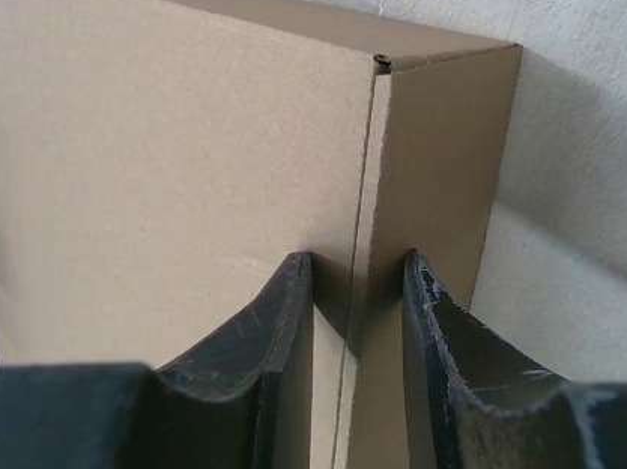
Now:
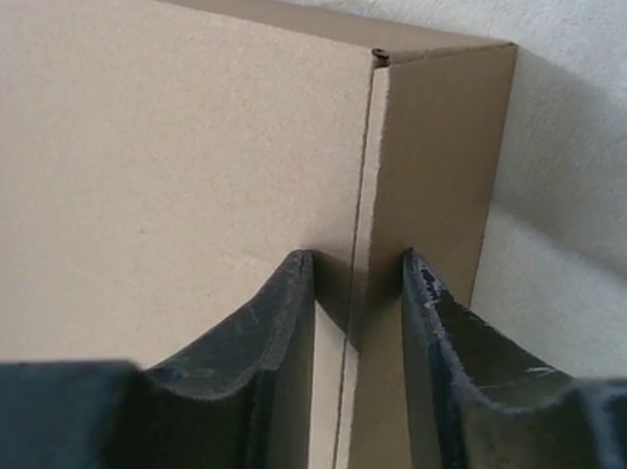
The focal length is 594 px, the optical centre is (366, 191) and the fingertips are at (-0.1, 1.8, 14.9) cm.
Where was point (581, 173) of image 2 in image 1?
[605, 174]
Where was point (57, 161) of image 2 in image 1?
[61, 156]
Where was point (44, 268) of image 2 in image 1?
[46, 263]
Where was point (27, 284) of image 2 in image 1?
[29, 278]
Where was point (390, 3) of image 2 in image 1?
out of view
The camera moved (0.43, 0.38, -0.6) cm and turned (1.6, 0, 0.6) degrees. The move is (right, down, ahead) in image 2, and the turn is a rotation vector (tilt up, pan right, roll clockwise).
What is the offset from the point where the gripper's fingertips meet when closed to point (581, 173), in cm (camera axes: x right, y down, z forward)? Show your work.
Match in image 1: (605, 174)
Lens distortion: small
With the camera's turn undone = (605, 174) rotated by (-1.6, 0, -0.6) degrees = (605, 188)
Disparity in x = 605 - 581 = 24 px
Pixels from centre = 605 - 366 = 239 px
Depth = (focal length * move right - pixels from centre * move ahead) / disparity = (594 * 0.43 - 239 * (-0.6)) / 24 = (255.42 - (-143.4)) / 24 = 398.82 / 24 = 16.6 cm
Right of the camera = (x - centre x) * depth / focal length = (581 - 366) * 16.6 / 594 = 6.0 cm
Down from the camera = (y - centre y) * depth / focal length = (173 - 191) * 16.6 / 594 = -0.5 cm
From the fingertips = (right, down, depth) - fingertips = (6.0, -0.5, 16.6) - (-0.1, 1.8, 14.9) = (6.1, -2.3, 1.7) cm
Between the fingers? no
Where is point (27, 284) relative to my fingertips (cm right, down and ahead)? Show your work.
Match in image 1: (29, 278)
Lens distortion: small, but the parallax is too slight for a reliable depth
Estimated depth ≈ 26.8 cm
Right of the camera ≈ -15.5 cm
Down from the camera ≈ 4.3 cm
From the fingertips = (right, down, depth) - fingertips = (-15.5, 4.3, 26.8) - (-0.1, 1.8, 14.9) = (-15.4, 2.5, 11.9) cm
Between the fingers? no
